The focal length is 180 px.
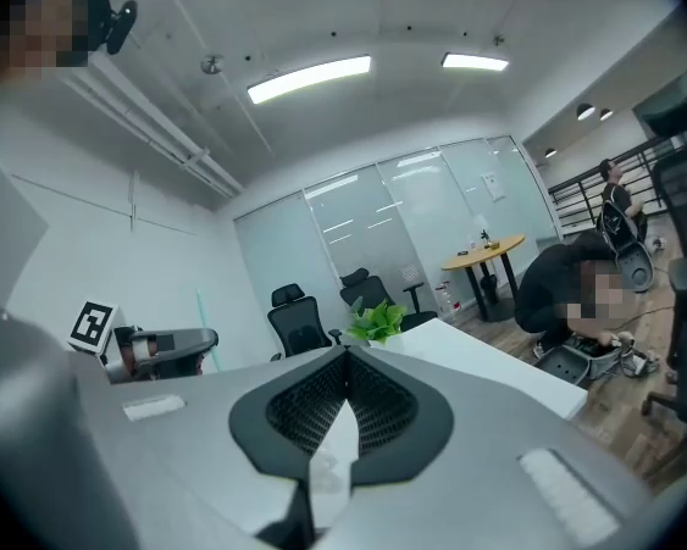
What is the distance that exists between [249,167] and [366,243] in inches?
80.38

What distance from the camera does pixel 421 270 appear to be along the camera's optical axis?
2.220 metres

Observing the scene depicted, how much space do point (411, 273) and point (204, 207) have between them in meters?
2.910

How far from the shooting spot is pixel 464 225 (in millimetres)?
2194

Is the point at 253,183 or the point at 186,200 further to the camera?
the point at 253,183

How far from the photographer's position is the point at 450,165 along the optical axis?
7.216 ft

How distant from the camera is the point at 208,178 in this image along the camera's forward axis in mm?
1719

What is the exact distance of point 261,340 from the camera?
227.0cm

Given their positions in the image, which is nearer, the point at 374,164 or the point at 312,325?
the point at 312,325

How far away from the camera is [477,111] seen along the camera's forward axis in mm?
2147

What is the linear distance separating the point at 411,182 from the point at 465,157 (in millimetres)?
1114

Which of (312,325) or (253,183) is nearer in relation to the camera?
(312,325)

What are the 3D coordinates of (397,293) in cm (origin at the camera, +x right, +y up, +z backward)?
(66.2, -23.3, -223.2)

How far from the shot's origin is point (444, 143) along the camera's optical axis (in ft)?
7.181

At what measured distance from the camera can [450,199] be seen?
220.2cm

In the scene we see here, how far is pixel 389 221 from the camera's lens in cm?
223.1

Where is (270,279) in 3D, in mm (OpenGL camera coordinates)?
(-941, -72, -2303)

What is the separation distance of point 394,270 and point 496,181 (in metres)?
2.288

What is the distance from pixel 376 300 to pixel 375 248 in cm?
70.9

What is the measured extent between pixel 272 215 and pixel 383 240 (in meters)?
1.499

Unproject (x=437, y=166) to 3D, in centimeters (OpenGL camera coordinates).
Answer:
(135.9, 155.2, -220.4)
